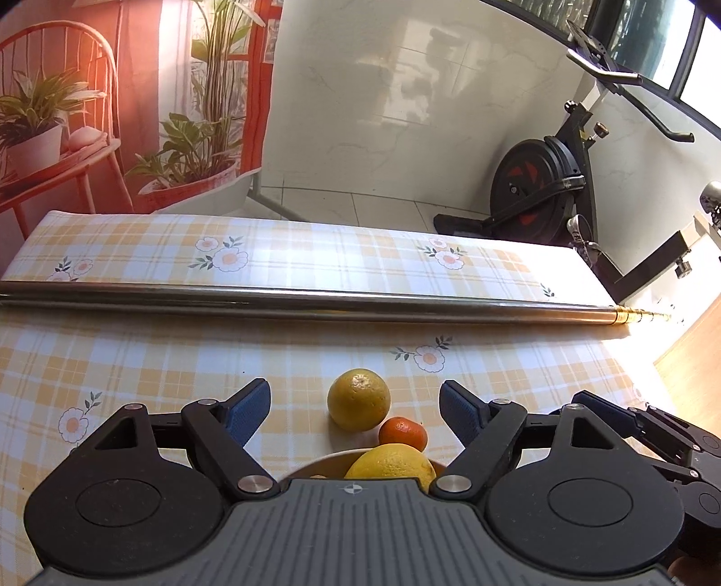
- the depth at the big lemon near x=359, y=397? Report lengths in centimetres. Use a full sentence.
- Along the camera's viewing axis, the big lemon near x=359, y=397 is 22.4 centimetres out.
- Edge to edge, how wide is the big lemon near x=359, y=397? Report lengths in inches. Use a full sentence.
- From the image, the width of the big lemon near x=359, y=397 is estimated at 1.8 inches.
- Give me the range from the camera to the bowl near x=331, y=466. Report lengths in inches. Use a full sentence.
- The bowl near x=331, y=466 sits 7.9 inches from the camera.
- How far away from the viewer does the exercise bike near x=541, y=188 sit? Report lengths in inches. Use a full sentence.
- From the lens, the exercise bike near x=541, y=188 is about 40.8 inches away.
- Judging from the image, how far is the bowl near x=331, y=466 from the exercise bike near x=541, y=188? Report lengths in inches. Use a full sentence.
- The exercise bike near x=541, y=188 lies at a distance from the bowl near x=331, y=466 of about 47.5 inches.
